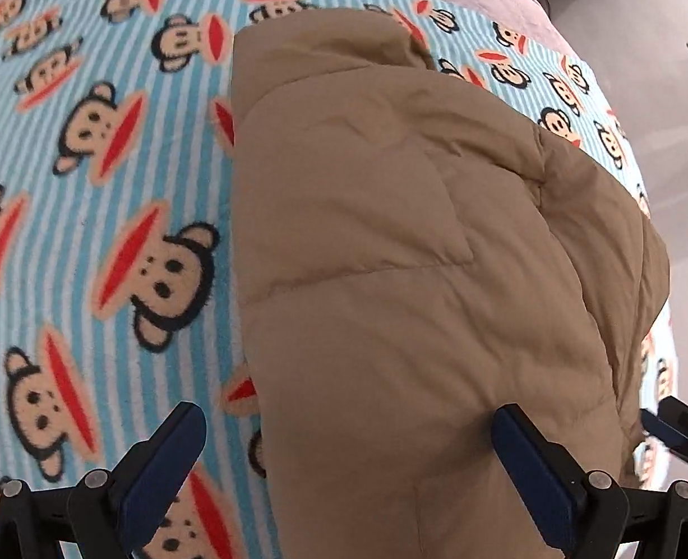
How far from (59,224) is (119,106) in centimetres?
10.1

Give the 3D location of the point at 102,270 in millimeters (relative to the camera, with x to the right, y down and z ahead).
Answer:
(-139, -8, 165)

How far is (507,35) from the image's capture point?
1.471 feet

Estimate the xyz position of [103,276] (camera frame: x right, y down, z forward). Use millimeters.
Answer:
(-137, -5, 165)

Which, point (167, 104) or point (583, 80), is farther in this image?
point (583, 80)

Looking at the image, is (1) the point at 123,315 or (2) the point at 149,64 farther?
(2) the point at 149,64

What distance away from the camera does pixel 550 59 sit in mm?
464

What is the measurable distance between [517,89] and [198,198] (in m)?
0.441

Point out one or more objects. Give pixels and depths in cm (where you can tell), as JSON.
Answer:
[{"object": "monkey-print blanket", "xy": [64, 203], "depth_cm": 16.4}, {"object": "tan padded jacket", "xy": [412, 271]}]

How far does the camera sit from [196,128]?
20.9cm

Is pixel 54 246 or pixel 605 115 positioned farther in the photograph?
pixel 605 115

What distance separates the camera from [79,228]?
0.165 metres

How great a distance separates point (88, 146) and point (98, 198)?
49 millimetres

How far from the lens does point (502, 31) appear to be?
0.449 m

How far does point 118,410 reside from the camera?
0.149 meters

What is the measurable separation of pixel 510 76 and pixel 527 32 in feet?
0.799

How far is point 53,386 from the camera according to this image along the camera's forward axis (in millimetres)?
136

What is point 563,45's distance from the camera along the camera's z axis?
504mm
